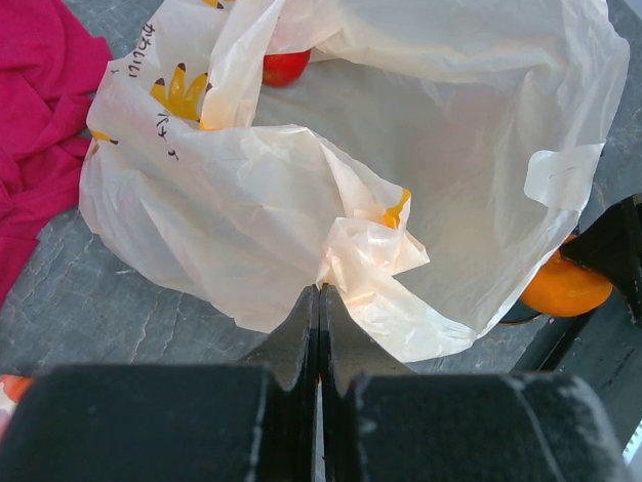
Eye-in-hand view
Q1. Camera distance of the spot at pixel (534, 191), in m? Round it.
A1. 0.22

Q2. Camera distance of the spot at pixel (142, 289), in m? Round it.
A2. 0.35

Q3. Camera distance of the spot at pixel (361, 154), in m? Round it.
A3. 0.41

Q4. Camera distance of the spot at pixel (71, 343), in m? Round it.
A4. 0.33

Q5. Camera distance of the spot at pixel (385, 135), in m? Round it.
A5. 0.42

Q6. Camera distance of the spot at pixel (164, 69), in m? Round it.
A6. 0.33

